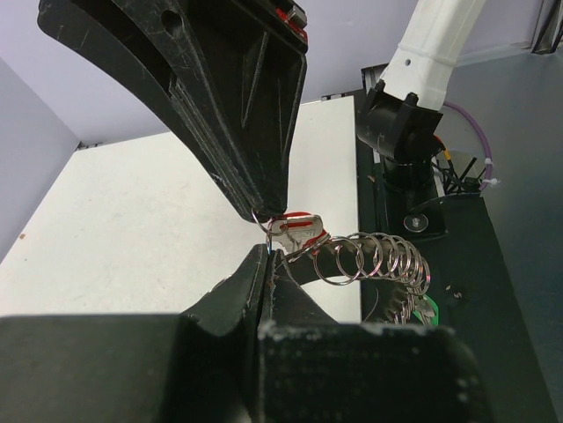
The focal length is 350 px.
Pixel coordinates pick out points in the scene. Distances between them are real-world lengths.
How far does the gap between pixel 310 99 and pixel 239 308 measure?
2.424ft

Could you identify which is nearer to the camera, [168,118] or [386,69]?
[168,118]

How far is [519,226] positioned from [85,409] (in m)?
0.496

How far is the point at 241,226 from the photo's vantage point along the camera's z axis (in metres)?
0.553

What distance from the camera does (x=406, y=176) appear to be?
18.54 inches

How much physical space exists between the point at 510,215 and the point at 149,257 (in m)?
0.528

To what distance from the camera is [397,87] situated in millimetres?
386

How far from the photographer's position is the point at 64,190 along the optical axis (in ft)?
2.554

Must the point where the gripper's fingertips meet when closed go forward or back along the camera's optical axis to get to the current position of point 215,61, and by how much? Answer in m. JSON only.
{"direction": "back", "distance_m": 0.020}

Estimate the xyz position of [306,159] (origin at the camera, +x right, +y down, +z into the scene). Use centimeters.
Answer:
(4.7, -9.6, 60.1)

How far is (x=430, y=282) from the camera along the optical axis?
0.410 m

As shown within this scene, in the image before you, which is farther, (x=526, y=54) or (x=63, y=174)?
(x=63, y=174)

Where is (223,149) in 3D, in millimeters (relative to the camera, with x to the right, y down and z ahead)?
(-22, -25, 134)

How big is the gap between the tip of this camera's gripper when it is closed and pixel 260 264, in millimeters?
30

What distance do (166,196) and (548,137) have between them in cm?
62.1

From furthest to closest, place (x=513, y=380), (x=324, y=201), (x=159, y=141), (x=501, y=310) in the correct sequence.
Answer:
(x=159, y=141) → (x=324, y=201) → (x=501, y=310) → (x=513, y=380)

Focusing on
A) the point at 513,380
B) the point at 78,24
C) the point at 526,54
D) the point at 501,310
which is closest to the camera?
the point at 78,24

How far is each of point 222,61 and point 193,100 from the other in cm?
2.1

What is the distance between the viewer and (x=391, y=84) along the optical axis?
391 mm

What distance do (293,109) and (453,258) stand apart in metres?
0.349

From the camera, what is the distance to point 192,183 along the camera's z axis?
2.146 feet

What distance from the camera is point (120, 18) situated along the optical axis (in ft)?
0.436

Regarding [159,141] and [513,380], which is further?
[159,141]

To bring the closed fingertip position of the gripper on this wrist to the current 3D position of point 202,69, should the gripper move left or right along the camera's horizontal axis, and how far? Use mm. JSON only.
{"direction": "left", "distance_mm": 22}

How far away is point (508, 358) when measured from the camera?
1.117ft

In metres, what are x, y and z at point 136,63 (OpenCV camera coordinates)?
(-0.058, -0.062, 0.140)

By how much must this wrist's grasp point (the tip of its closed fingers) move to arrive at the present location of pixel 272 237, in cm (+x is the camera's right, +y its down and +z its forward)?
(0.2, -0.7, 0.5)
